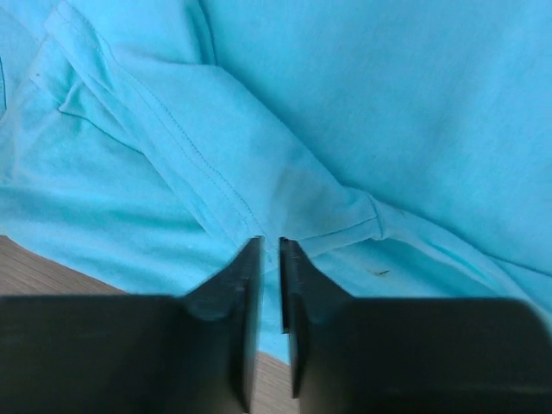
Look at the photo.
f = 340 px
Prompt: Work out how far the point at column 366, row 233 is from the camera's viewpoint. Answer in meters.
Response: Approximately 0.146 m

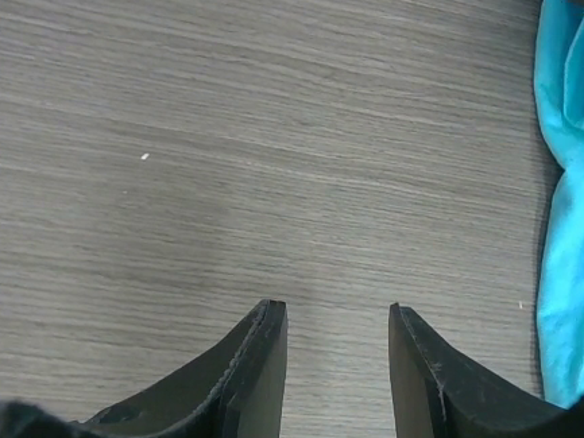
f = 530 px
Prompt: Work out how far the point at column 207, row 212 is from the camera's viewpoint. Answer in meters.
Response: Approximately 0.254 m

